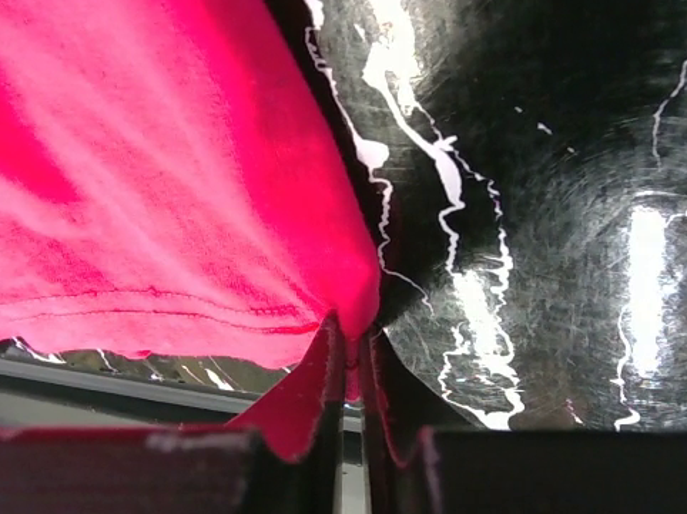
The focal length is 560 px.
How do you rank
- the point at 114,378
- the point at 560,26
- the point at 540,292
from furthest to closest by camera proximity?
1. the point at 114,378
2. the point at 540,292
3. the point at 560,26

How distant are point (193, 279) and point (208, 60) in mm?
69

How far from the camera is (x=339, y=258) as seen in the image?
127 millimetres

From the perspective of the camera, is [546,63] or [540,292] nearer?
[546,63]

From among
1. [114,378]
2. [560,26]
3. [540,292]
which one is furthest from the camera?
[114,378]

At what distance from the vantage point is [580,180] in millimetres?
98

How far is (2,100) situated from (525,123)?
0.390ft

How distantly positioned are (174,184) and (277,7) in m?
0.052

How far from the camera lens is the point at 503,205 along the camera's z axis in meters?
0.108

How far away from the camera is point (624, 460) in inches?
1.28

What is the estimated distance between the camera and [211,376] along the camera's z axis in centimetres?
21.4

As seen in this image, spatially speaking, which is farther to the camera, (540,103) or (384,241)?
(384,241)

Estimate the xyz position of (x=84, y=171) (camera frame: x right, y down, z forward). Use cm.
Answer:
(-6.4, -2.1, 14.0)

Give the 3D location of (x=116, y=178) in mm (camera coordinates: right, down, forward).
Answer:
(-55, -19, 136)

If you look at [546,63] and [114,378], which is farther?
[114,378]

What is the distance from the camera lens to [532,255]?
0.114 metres

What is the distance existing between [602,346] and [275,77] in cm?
9.2

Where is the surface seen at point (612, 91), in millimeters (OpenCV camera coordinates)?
(42, -26, 85)

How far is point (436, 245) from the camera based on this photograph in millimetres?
122

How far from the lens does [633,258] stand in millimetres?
105

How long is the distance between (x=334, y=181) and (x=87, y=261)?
0.096m

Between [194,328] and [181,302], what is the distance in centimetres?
1.1

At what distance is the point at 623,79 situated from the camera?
0.083 metres
